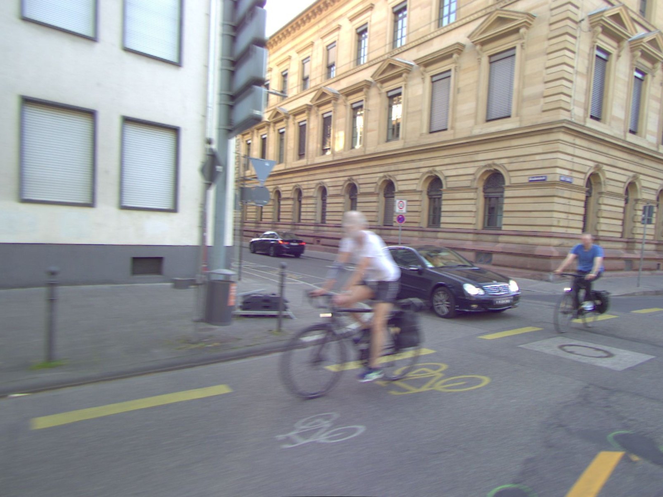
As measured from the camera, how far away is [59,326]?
5.96 meters

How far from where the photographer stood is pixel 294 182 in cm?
3075

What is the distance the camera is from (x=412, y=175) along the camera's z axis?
2121 cm

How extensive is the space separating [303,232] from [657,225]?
2081cm

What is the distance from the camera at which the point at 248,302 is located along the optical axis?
7.27 metres

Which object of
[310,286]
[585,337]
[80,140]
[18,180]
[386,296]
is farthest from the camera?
[310,286]

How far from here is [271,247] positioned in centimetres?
2316

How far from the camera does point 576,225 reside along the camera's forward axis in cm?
1670

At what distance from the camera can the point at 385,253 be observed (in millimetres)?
4431

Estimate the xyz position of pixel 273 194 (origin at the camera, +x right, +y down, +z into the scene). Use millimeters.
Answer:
(-4834, -4387, 34245)

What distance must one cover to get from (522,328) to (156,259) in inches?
331

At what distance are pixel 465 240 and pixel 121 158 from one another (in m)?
14.2

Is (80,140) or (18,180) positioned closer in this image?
(18,180)

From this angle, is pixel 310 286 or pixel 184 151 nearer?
pixel 184 151

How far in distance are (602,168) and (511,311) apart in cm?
1251

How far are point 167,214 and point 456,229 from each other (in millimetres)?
13133

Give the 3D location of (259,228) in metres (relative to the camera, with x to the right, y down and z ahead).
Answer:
(-6.22, -1.62, 35.36)

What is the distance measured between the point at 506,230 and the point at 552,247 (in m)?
1.88

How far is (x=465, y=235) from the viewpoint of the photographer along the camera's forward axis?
60.6ft

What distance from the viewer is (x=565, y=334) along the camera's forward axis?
22.4ft

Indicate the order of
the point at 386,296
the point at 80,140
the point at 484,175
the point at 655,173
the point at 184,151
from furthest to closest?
the point at 655,173 > the point at 484,175 > the point at 184,151 > the point at 80,140 > the point at 386,296

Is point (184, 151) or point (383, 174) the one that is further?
point (383, 174)

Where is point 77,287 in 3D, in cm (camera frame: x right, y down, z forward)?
(-557, 82, 896)
